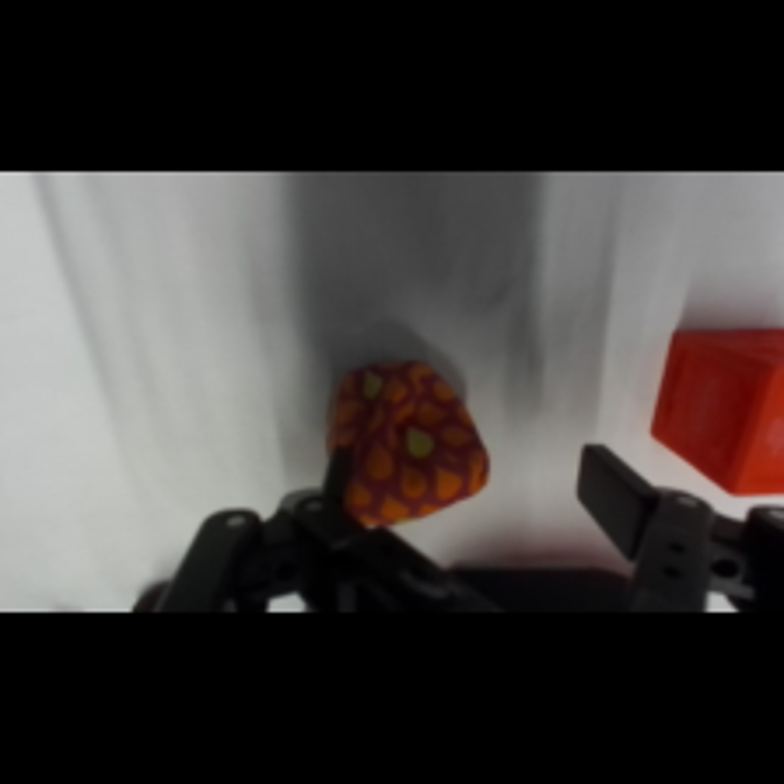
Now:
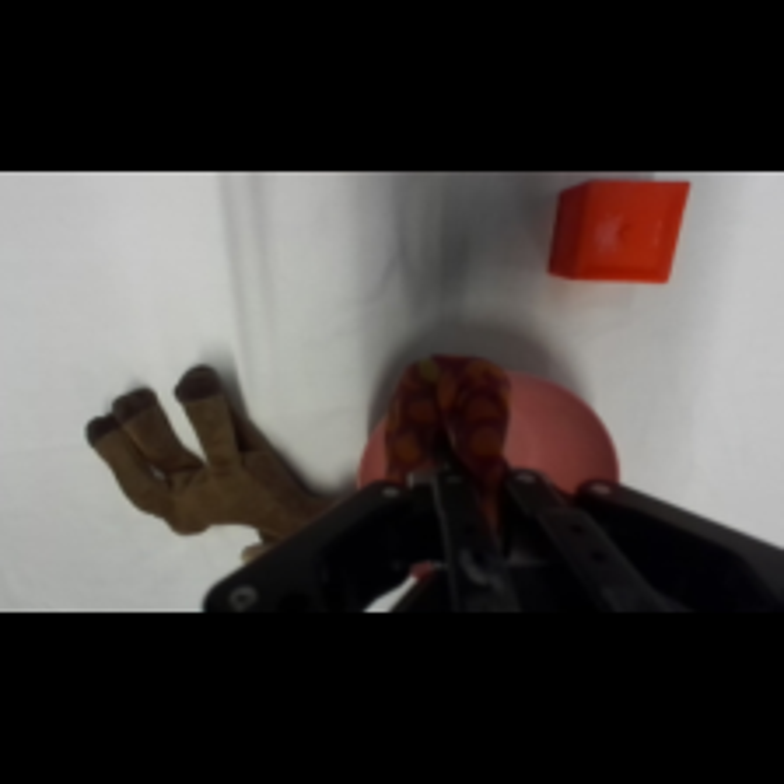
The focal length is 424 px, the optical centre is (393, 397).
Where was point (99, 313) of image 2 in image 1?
out of view
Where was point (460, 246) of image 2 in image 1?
[532, 410]
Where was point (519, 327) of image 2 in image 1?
hidden
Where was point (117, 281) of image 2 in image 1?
[9, 487]
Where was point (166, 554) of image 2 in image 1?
out of view
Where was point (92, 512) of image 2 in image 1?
out of view
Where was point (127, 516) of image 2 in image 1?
out of view
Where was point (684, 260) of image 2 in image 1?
out of view
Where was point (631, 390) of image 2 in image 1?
hidden
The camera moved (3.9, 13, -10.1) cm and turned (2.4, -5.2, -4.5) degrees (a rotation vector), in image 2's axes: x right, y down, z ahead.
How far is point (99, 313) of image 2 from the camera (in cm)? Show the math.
Match in image 1: out of view, so can't triangulate
Depth by eye ≈ 33.5 cm
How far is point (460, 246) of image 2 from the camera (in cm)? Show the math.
Match in image 1: (532, 410)
Lens distortion: small
Without the rotation = (532, 410) rotated by (-2.4, 5.2, 4.5) degrees = (574, 441)
Shift in y = 441 - 246 = 195 px
Pixels from centre = 441 - 397 = 44 px
Depth = (focal length · move down - pixels from centre · move ahead) / shift = (424 · 13 - 44 · (-10.1)) / 195 = (5512 - (-444.4)) / 195 = 5956.4 / 195 = 30.5 cm
